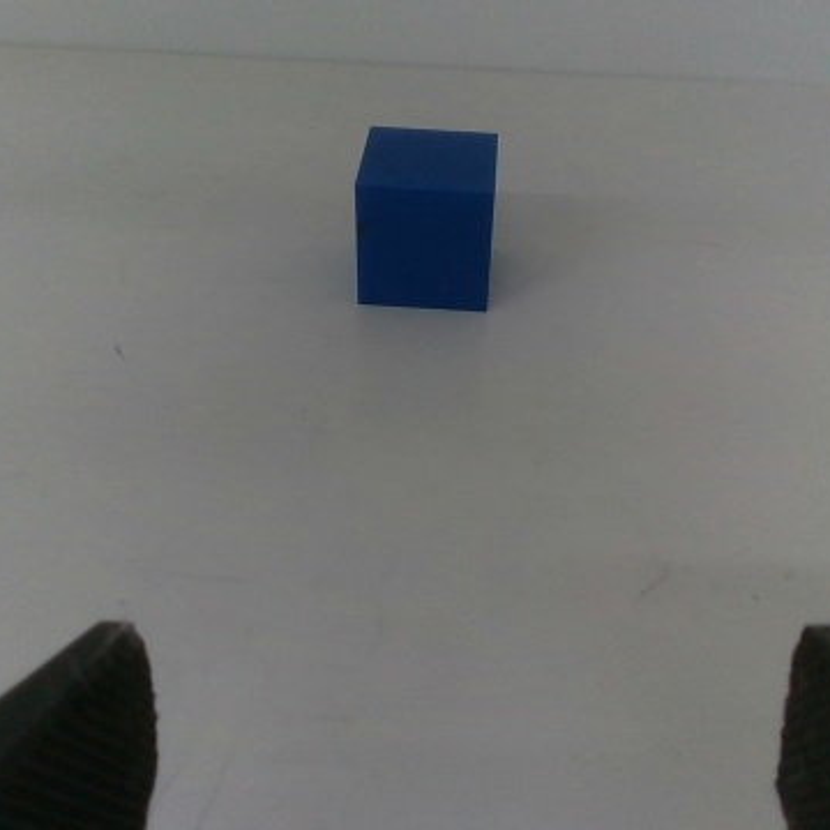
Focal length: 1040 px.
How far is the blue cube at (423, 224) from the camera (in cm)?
42.3
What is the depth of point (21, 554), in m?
0.308
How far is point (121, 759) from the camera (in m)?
0.104
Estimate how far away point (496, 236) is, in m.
0.469
